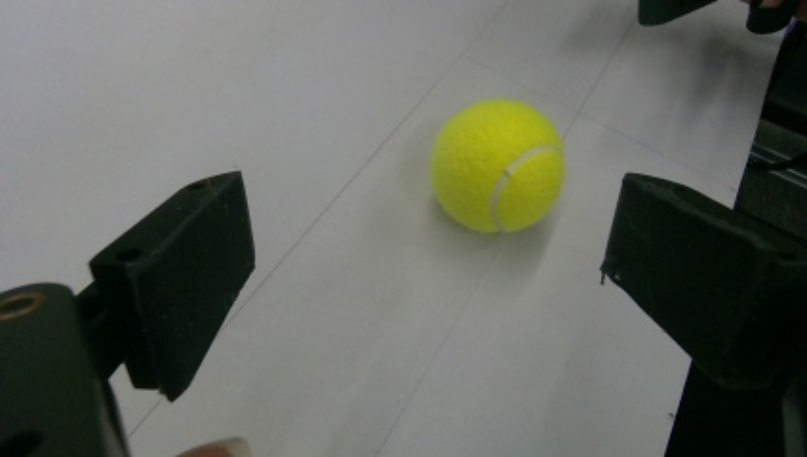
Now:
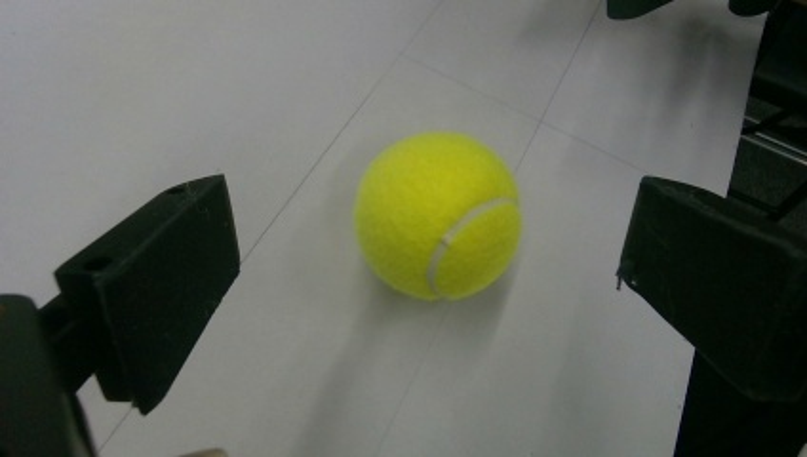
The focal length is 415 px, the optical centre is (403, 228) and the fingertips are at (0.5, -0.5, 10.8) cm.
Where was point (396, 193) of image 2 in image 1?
[471, 136]
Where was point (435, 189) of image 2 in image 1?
[501, 133]
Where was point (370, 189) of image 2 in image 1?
[449, 137]
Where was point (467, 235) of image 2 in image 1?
[524, 168]
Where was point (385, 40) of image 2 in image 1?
[448, 43]
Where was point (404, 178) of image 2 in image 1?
[477, 125]
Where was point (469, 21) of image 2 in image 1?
[519, 31]
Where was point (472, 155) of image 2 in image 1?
[530, 113]
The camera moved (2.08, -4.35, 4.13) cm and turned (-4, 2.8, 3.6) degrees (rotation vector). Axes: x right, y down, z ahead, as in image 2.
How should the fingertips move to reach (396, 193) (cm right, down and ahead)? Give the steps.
Match in image 1: (471, 136)
Lens distortion: small
Corrected for the turn = (471, 136) rotated by (4, -2.8, -3.6) degrees = (445, 102)
Parallax in y = 102 - 193 = -91 px
Pixels from centre = 102 - 228 = -126 px
Depth = (focal length · move down - pixels from centre · move ahead) / parallax = (415 · (-4.35) - (-126) · 4.13) / (-91) = (-1805.25 - (-520.38)) / (-91) = -1284.87 / (-91) = 14.1 cm
Right of the camera = (x - centre x) · depth / focal length = (396 - 403) · 14.1 / 415 = -0.2 cm
Down from the camera = (y - centre y) · depth / focal length = (193 - 228) · 14.1 / 415 = -1.2 cm
Offset = (right, down, depth) - fingertips = (-0.2, -1.2, 14.1) - (0.5, -0.5, 10.8) = (-0.7, -0.7, 3.3) cm
Between the fingers? no
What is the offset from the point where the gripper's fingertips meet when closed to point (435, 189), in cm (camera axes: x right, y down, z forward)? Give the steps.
Match in image 1: (501, 133)
Lens distortion: small
Corrected for the turn = (501, 133) rotated by (4, -2.8, -3.6) degrees = (474, 98)
Parallax in y = 98 - 189 = -91 px
Pixels from centre = 98 - 228 = -130 px
Depth = (focal length · move down - pixels from centre · move ahead) / parallax = (415 · (-4.35) - (-130) · 4.13) / (-91) = (-1805.25 - (-536.9)) / (-91) = -1268.35 / (-91) = 13.9 cm
Right of the camera = (x - centre x) · depth / focal length = (435 - 403) · 13.9 / 415 = 1.1 cm
Down from the camera = (y - centre y) · depth / focal length = (189 - 228) · 13.9 / 415 = -1.3 cm
Offset = (right, down, depth) - fingertips = (1.1, -1.3, 13.9) - (0.5, -0.5, 10.8) = (0.6, -0.8, 3.1) cm
Between the fingers? no
